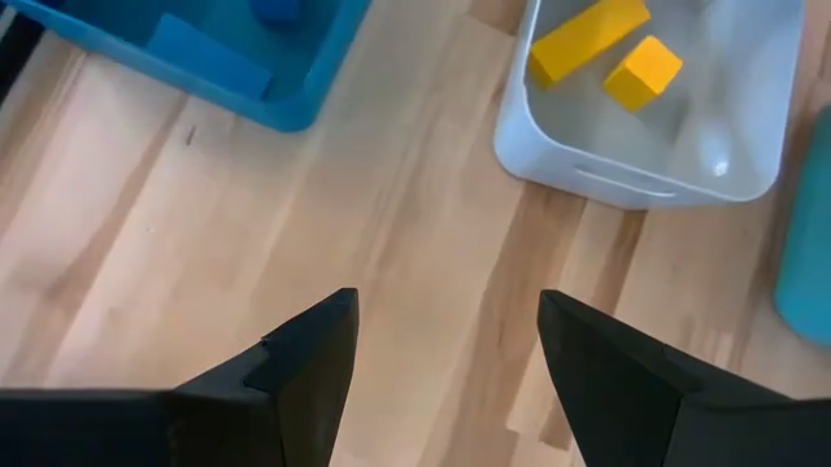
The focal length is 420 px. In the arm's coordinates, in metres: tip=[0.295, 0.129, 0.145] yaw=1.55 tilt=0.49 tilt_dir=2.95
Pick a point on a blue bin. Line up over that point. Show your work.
Blue bin: at (281, 59)
Going straight down, the gripper lands at: (412, 301)
Offset right in the image ≈ -0.086 m
Offset up in the image ≈ 0.156 m
Image right, in the arm's axes = (cos(yaw), sin(yaw)) = (cos(1.55), sin(1.55)) = (0.021, 1.000)
Image up, in the arm's axes = (-sin(yaw), cos(yaw)) = (-1.000, 0.021)
Move = offset right × image right + offset up × image up = -0.086 × (0.021, 1.000) + 0.156 × (-1.000, 0.021) = (-0.158, -0.083) m
New position = tip + move = (0.295, 0.129) + (-0.158, -0.083) = (0.137, 0.046) m
Length of the move = √((-0.158)² + (-0.083)²) = 0.178 m
Lined up before the move (within 0.02 m)? 0.178 ≥ 0.02, so no
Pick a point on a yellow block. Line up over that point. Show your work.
Yellow block: at (642, 77)
Going straight down, the gripper lands at: (412, 301)
Offset right in the image ≈ 0.146 m
Offset up in the image ≈ 0.142 m
Image right, in the arm's axes = (cos(yaw), sin(yaw)) = (cos(1.55), sin(1.55)) = (0.021, 1.000)
Image up, in the arm's axes = (-sin(yaw), cos(yaw)) = (-1.000, 0.021)
Move = offset right × image right + offset up × image up = 0.146 × (0.021, 1.000) + 0.142 × (-1.000, 0.021) = (-0.139, 0.149) m
New position = tip + move = (0.295, 0.129) + (-0.139, 0.149) = (0.156, 0.278) m
Length of the move = √((-0.139)² + 0.149²) = 0.204 m
Lined up before the move (within 0.02 m)? 0.204 ≥ 0.02, so no
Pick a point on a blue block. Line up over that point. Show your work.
Blue block: at (179, 44)
Going straight down, the gripper lands at: (412, 301)
Offset right in the image ≈ -0.139 m
Offset up in the image ≈ 0.149 m
Image right, in the arm's axes = (cos(yaw), sin(yaw)) = (cos(1.55), sin(1.55)) = (0.021, 1.000)
Image up, in the arm's axes = (-sin(yaw), cos(yaw)) = (-1.000, 0.021)
Move = offset right × image right + offset up × image up = -0.139 × (0.021, 1.000) + 0.149 × (-1.000, 0.021) = (-0.152, -0.136) m
New position = tip + move = (0.295, 0.129) + (-0.152, -0.136) = (0.143, -0.007) m
Length of the move = √((-0.152)² + (-0.136)²) = 0.204 m
Lined up before the move (within 0.02 m)? 0.204 ≥ 0.02, so no
